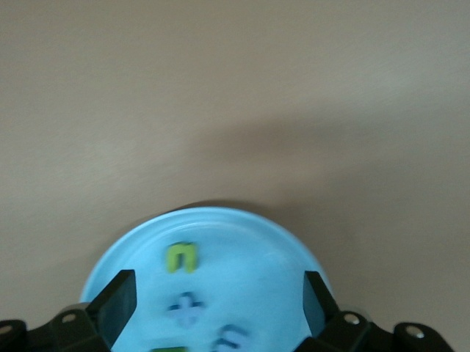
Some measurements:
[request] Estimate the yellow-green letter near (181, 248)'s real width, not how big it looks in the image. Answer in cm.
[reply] 2.6 cm
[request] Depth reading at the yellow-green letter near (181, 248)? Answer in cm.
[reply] 22.9 cm
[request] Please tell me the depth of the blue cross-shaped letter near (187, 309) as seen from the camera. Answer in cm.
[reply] 23.8 cm
